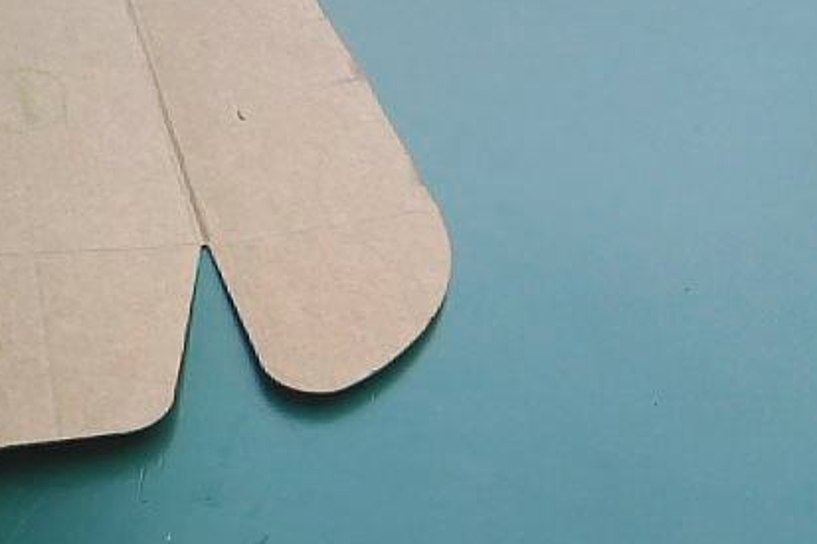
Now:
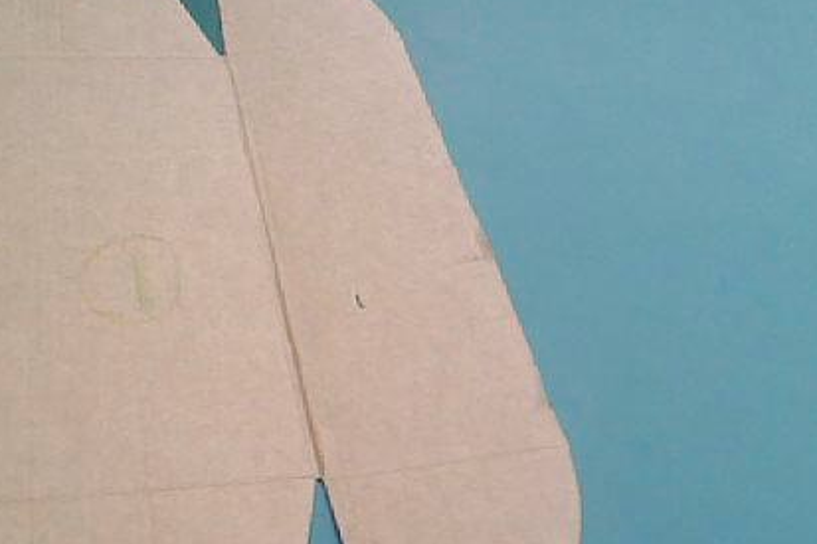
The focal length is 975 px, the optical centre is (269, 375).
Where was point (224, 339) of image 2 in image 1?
[109, 142]
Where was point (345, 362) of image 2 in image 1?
[227, 158]
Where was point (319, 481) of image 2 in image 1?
[204, 247]
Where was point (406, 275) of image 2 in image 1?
[284, 97]
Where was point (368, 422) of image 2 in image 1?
[250, 199]
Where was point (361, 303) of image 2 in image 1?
[241, 117]
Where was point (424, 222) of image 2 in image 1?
[300, 60]
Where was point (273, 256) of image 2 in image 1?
[157, 84]
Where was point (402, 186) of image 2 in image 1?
[279, 36]
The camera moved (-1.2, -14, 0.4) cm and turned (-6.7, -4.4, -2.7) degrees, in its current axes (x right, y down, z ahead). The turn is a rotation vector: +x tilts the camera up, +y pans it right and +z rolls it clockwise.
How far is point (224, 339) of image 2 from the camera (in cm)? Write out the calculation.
Same point in image 1: (109, 142)
Lens distortion: small
With the camera's turn undone = (109, 142) rotated by (6.7, 4.4, 2.7) degrees = (195, 14)
Parallax in y = 14 - 339 = -325 px
Pixels from centre = 14 - 375 = -361 px
Depth = (focal length * move down - pixels from centre * move ahead) / parallax = (975 * (-14) - (-361) * 0.4) / (-325) = (-13650 - (-144.4)) / (-325) = -13505.6 / (-325) = 41.6 cm
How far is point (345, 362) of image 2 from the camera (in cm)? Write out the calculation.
Same point in image 1: (227, 158)
Lens distortion: small
With the camera's turn undone = (227, 158) rotated by (6.7, 4.4, 2.7) degrees = (315, 35)
Parallax in y = 35 - 362 = -327 px
Pixels from centre = 35 - 375 = -340 px
Depth = (focal length * move down - pixels from centre * move ahead) / parallax = (975 * (-14) - (-340) * 0.4) / (-327) = (-13650 - (-136)) / (-327) = -13514 / (-327) = 41.3 cm
